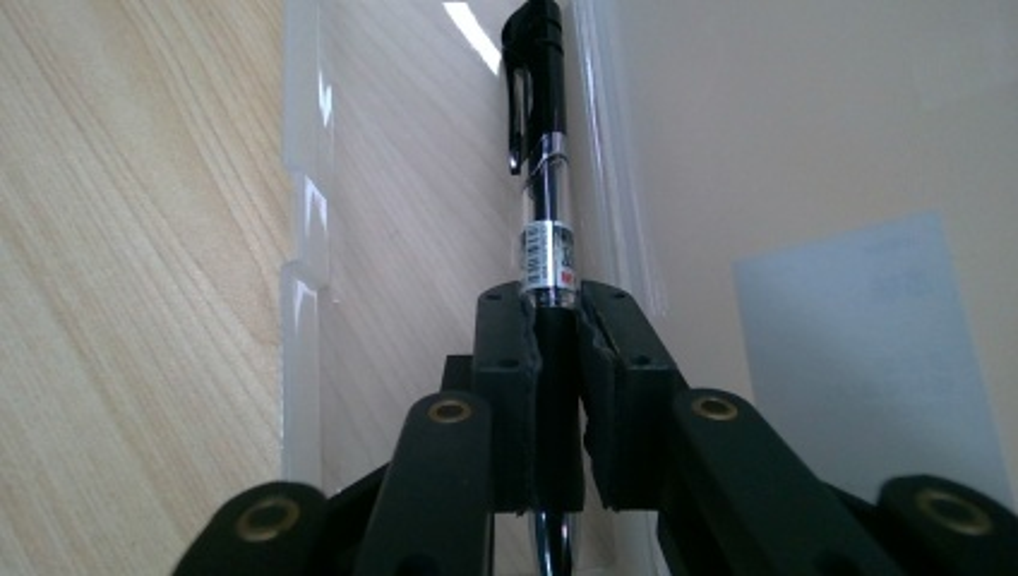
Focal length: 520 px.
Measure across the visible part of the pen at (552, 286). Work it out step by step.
True size ≈ 1.1 cm
Edges: (522, 289), (577, 285)
Size in the image = √((577 − 522)² + (289 − 285)²) = 55 px
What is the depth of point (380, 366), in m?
0.126
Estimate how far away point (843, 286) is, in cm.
13.8
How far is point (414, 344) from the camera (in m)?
0.128
